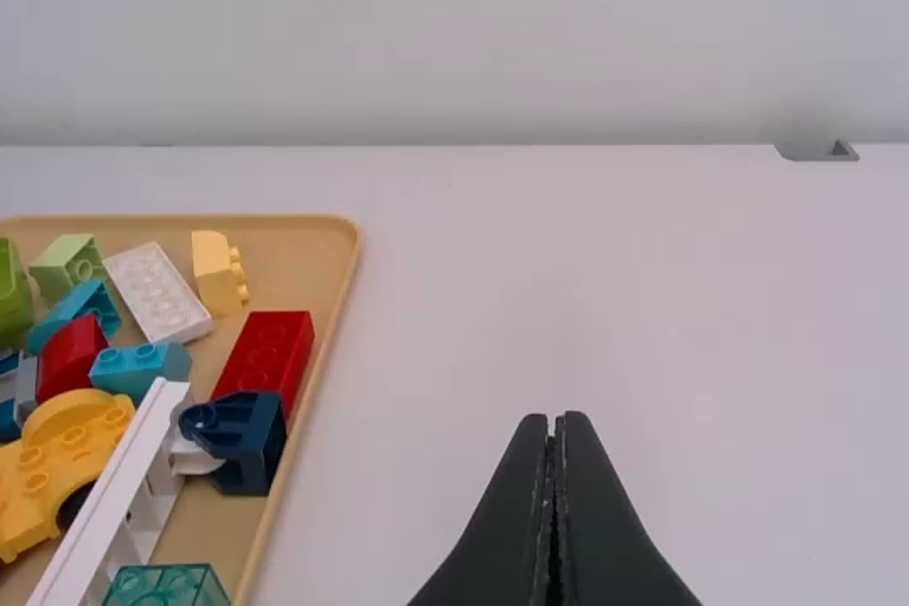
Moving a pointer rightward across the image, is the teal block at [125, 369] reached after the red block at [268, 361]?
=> no
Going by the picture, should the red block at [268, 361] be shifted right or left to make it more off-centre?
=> left
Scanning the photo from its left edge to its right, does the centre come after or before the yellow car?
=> after
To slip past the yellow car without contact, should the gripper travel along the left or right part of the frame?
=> right
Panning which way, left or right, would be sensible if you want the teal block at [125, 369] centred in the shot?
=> left
